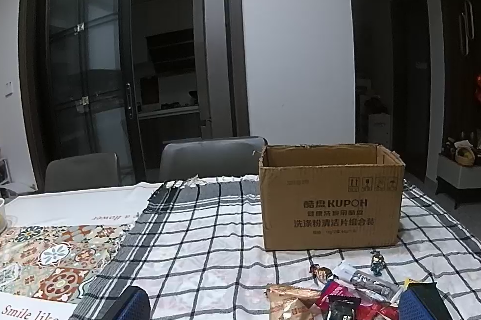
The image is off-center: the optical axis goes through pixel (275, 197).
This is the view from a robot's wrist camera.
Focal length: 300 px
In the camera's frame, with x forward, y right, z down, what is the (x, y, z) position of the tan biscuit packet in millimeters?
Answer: (324, 19, 131)
